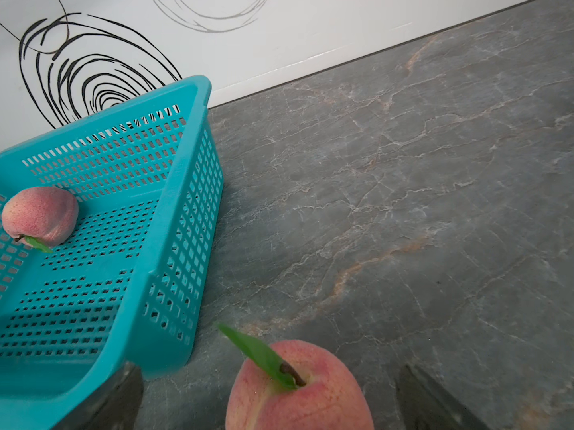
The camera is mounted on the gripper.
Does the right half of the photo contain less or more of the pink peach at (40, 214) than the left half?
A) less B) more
A
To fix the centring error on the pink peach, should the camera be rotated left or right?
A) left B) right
A
